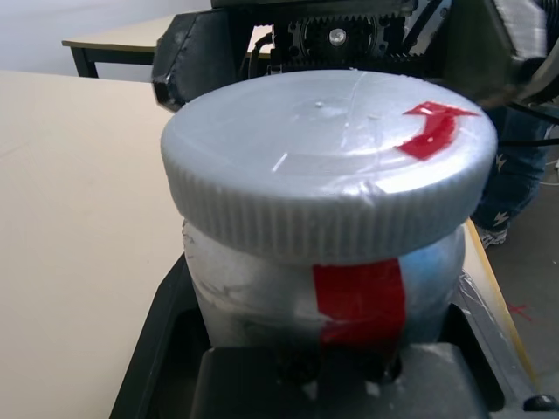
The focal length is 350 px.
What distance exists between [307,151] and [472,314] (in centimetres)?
5.1

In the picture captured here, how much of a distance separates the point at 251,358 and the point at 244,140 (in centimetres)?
4.1

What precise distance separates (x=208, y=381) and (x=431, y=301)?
0.045 metres

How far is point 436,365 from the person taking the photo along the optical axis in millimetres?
60

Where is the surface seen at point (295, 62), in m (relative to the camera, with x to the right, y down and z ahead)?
(0.005, -0.068, 0.159)

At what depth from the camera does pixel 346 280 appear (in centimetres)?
6.1

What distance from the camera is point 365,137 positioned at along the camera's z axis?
0.064 metres

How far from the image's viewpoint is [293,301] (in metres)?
0.063

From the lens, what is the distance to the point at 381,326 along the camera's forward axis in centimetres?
6.3

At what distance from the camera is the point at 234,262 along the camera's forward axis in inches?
2.57

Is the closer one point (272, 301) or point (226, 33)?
point (272, 301)

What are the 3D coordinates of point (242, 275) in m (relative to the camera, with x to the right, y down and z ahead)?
(-0.008, 0.013, 0.065)

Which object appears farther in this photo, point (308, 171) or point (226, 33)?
point (226, 33)

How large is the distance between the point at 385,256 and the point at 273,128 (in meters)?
0.033

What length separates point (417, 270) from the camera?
63mm

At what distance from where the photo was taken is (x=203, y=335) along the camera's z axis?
8.4 centimetres

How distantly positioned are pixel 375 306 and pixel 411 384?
0.014 meters

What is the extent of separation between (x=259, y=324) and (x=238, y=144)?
35 mm

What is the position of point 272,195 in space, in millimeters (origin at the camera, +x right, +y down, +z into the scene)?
(-2, -2, 54)

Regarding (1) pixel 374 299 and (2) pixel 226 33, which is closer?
(1) pixel 374 299

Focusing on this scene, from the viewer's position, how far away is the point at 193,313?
8.3 cm
